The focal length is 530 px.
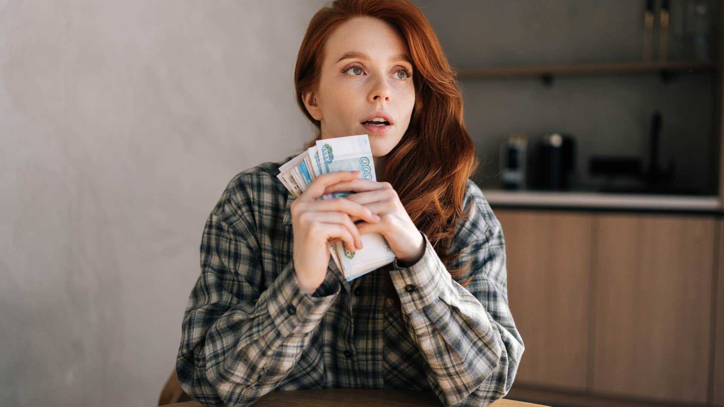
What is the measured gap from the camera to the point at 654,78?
310 cm

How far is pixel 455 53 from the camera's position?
360 centimetres

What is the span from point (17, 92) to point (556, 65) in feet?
9.44

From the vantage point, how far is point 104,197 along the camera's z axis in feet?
5.29

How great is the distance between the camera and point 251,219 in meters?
1.19

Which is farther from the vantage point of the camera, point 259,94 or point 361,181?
point 259,94

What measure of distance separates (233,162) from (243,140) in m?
0.13

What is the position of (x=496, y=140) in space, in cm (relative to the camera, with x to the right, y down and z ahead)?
(88, -42, 352)

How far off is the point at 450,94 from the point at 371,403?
68 centimetres

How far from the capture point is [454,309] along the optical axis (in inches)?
36.8

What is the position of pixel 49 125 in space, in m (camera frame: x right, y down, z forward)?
(-0.83, -0.21, 1.41)

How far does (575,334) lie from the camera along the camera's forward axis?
2746mm

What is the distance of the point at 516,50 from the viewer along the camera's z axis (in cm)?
342

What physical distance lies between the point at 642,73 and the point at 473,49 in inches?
40.3

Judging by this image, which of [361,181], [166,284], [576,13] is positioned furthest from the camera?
[576,13]

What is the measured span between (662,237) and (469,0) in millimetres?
1915

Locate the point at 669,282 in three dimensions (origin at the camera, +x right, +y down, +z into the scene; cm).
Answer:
(148, 38, 257)

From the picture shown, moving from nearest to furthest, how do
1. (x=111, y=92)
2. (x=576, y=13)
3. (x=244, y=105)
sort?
(x=111, y=92) → (x=244, y=105) → (x=576, y=13)

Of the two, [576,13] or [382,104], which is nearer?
[382,104]

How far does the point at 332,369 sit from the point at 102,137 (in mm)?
991

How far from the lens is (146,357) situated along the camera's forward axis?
6.13 ft

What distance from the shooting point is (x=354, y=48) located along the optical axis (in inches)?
43.1

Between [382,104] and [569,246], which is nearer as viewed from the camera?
[382,104]
